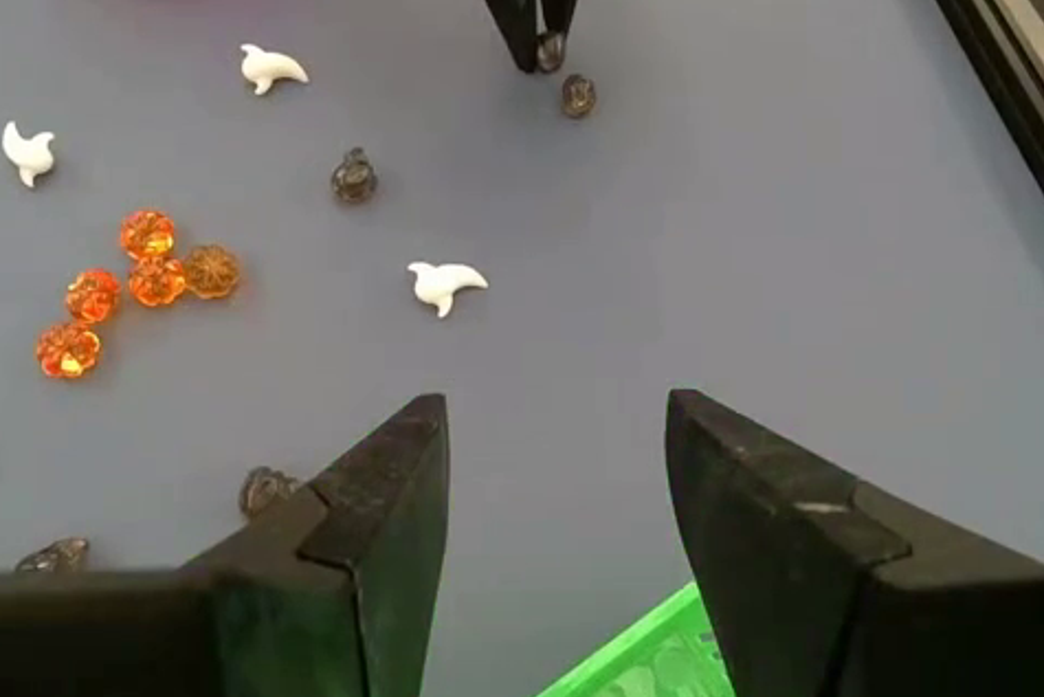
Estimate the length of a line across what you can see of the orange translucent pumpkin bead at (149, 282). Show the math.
True size: about 2.4 cm
Endpoints: (128, 282), (185, 282)
Size in pixels = 185 - 128 = 57 px
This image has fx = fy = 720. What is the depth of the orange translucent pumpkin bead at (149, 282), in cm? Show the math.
Depth = focal length * true size / size in pixels = 720 * 2.4 / 57 = 30.3 cm
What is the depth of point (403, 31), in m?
0.385
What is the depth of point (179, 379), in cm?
29.1
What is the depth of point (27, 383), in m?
0.288
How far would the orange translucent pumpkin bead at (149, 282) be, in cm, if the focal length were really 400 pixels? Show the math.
Depth = focal length * true size / size in pixels = 400 * 2.4 / 57 = 16.8 cm
